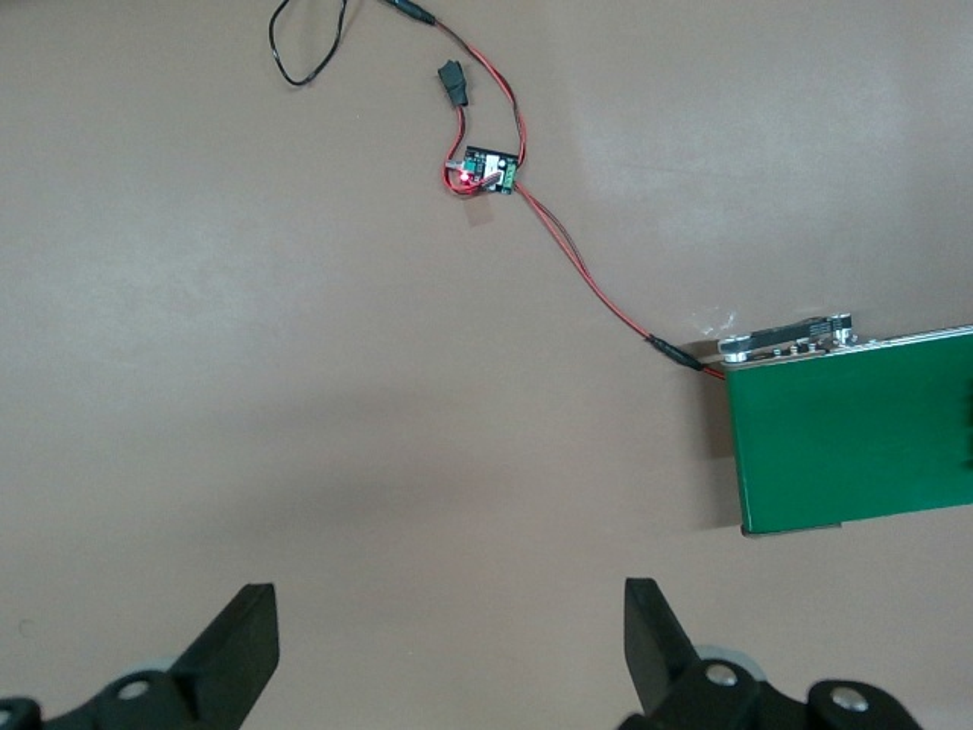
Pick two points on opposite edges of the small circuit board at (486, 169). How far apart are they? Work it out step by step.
Real size ≈ 4.9 cm
Opposite edges: (462, 164), (514, 175)
Size in pixels = sqrt((514 - 462)^2 + (175 - 164)^2) = 53 px
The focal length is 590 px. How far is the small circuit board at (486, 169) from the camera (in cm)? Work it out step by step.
Depth = focal length * real size / size in pixels = 590 * 4.9 / 53 = 54.5 cm
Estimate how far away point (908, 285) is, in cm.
53.7
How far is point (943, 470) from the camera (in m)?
0.49
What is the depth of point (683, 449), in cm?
57.8
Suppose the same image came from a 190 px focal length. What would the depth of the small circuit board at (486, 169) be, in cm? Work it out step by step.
Depth = focal length * real size / size in pixels = 190 * 4.9 / 53 = 17.6 cm
